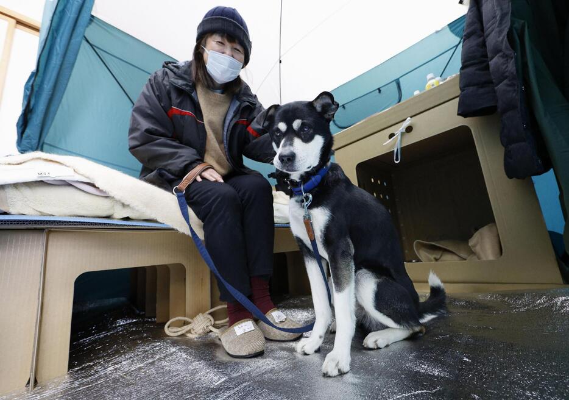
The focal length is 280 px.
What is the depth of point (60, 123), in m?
1.57
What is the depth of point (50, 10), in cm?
150.4
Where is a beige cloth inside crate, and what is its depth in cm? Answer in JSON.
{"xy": [462, 247], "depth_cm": 135.9}
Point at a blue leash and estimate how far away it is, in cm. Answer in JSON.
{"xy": [237, 292], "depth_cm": 85.1}
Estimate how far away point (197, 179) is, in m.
1.03
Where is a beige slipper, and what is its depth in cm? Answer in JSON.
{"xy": [243, 339], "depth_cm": 83.7}
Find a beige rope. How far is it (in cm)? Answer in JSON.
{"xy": [196, 324], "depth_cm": 102.0}
